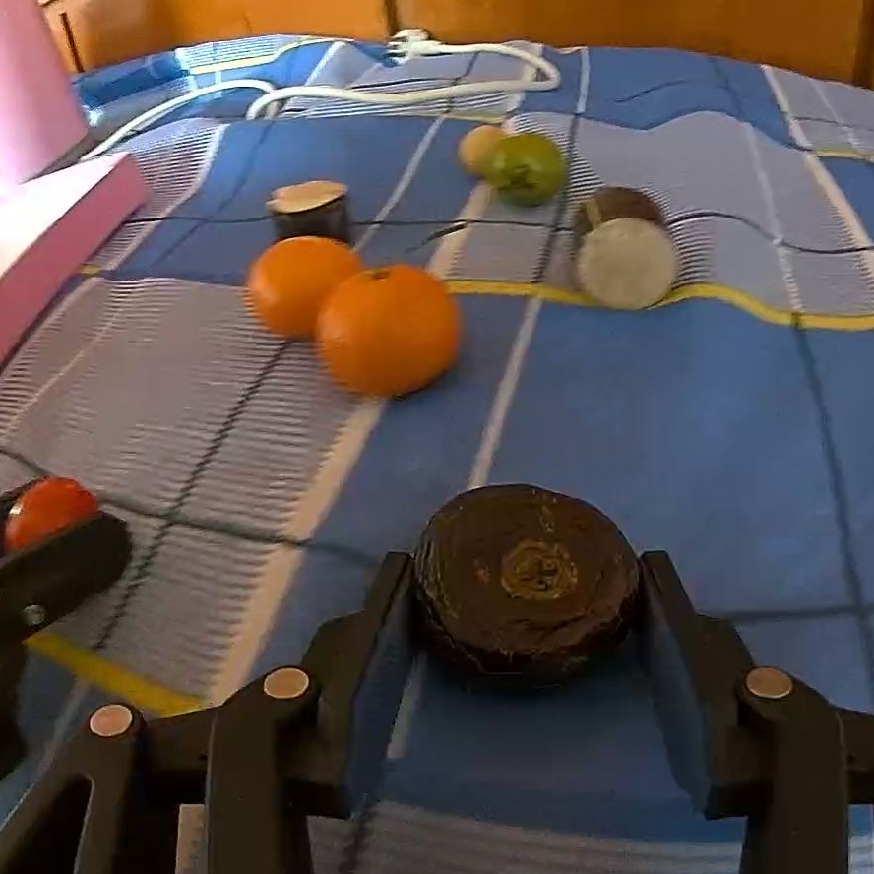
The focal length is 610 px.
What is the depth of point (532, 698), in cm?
10.7
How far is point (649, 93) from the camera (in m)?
0.326
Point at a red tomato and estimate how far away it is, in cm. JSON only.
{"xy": [58, 502], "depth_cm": 12.0}
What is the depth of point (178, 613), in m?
0.120
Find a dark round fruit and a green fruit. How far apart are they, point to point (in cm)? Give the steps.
Dark round fruit: pixel (524, 578), depth ≈ 10.4 cm
Green fruit: pixel (524, 169), depth ≈ 23.3 cm
Difference across the image ≈ 12.6 cm
Depth difference = 23.3 - 10.4 = 12.9 cm
Distance = sqrt(difference across the image^2 + depth difference^2) = sqrt(12.6^2 + 12.9^2) = 18.0 cm
